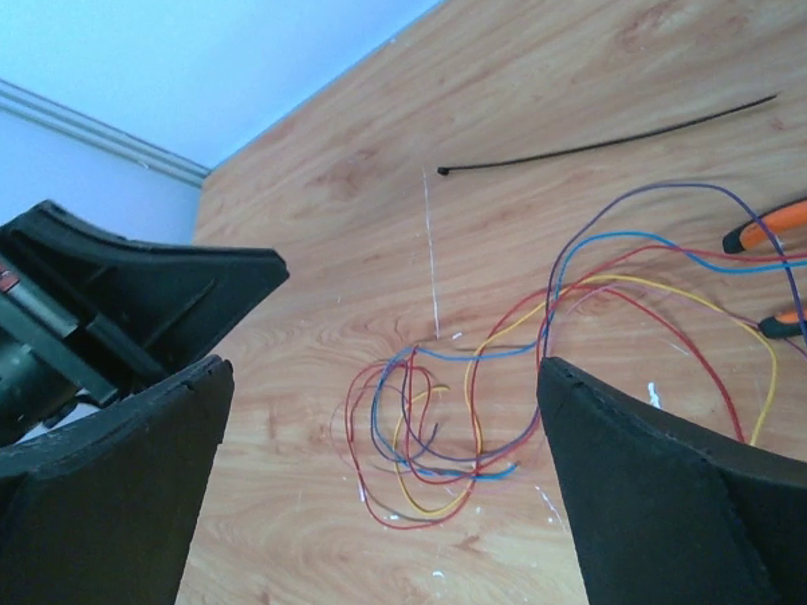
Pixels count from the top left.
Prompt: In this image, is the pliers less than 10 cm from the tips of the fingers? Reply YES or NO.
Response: NO.

